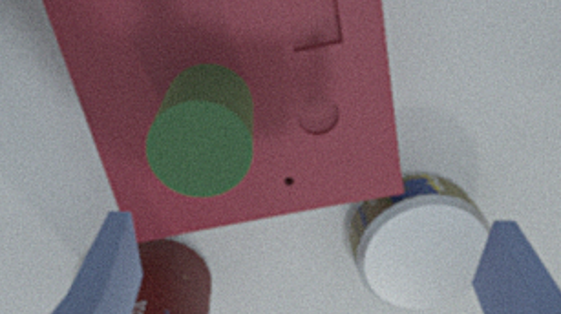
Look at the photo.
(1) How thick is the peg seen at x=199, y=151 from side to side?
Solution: 0.047 meters
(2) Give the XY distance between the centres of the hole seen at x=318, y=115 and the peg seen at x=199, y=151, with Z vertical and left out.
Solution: 0.059 meters
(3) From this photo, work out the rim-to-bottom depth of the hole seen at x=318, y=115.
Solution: 0.005 meters
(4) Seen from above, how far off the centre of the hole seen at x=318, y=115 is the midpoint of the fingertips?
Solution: 0.036 meters
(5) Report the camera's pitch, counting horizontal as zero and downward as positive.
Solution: 64 deg
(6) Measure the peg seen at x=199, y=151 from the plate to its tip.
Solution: 0.057 meters
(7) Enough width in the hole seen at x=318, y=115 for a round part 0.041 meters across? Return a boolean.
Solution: false
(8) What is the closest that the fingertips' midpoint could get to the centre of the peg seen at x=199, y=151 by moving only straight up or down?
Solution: 0.042 meters
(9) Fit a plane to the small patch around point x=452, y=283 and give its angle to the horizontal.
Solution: 0 deg
